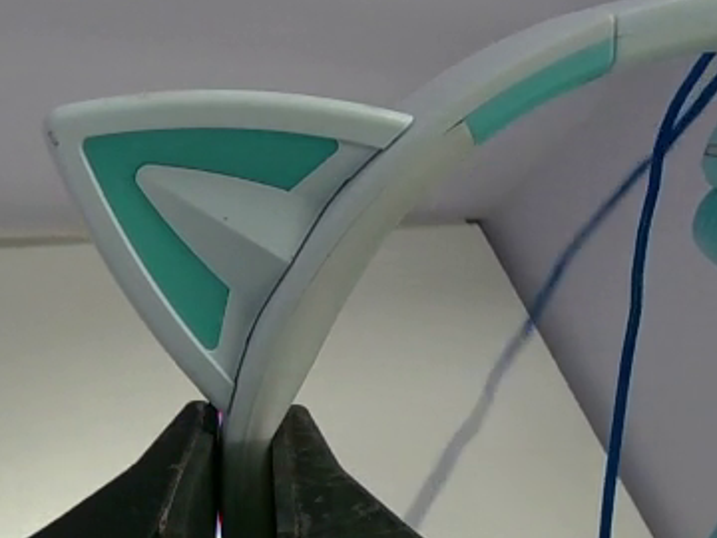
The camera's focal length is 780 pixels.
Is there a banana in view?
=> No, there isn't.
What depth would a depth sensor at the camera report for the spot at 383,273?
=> about 36.4 in
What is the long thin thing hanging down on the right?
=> A blue cord
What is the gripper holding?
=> It is holding a pale curved band with teal panels and a cat-ear-shaped piece.
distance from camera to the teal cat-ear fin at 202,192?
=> about 4.5 in
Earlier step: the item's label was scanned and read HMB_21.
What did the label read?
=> The label read HMB_21.
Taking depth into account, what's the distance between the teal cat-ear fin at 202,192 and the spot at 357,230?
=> about 0.9 in
